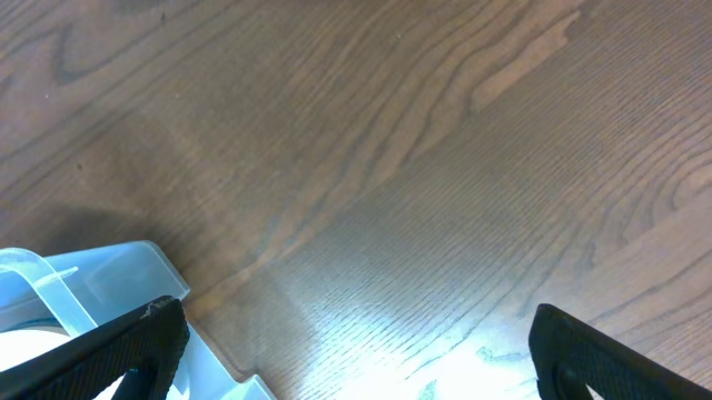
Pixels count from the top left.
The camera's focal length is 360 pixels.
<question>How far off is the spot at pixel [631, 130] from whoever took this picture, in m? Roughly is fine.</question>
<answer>0.31</answer>
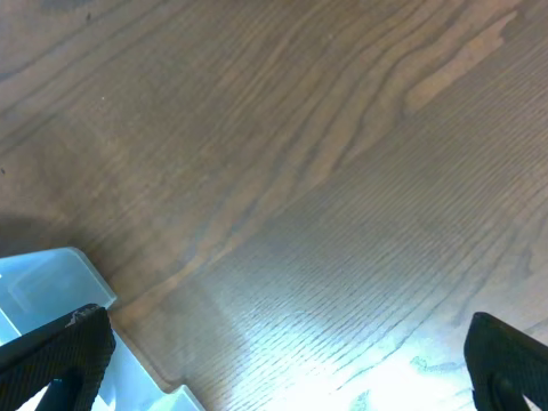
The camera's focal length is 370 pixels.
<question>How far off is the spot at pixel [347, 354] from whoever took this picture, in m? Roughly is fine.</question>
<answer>0.34</answer>
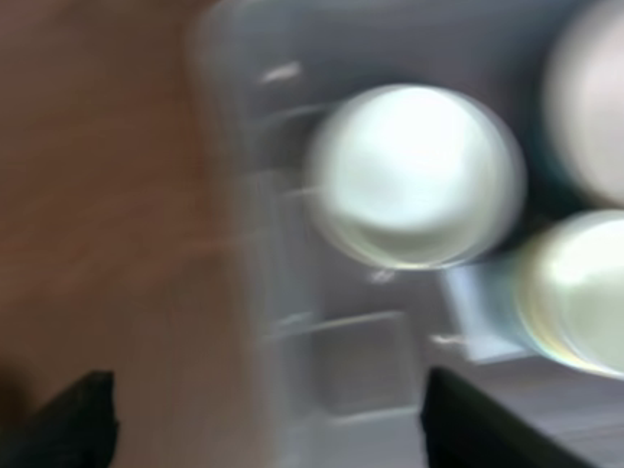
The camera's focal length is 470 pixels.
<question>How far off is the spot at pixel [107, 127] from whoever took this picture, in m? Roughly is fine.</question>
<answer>0.38</answer>
